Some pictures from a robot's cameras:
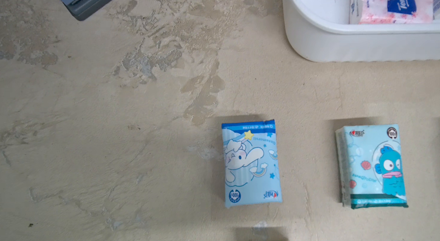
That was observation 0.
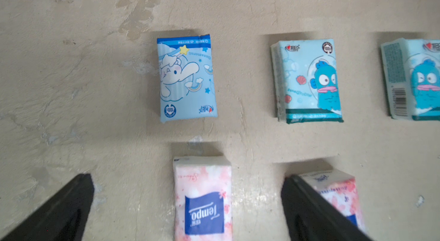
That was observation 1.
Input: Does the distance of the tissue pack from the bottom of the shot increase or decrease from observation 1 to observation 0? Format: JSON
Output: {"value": "decrease"}
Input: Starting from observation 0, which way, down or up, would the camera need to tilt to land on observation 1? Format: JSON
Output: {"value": "down"}
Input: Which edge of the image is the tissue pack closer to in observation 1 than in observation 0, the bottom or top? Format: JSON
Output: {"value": "top"}
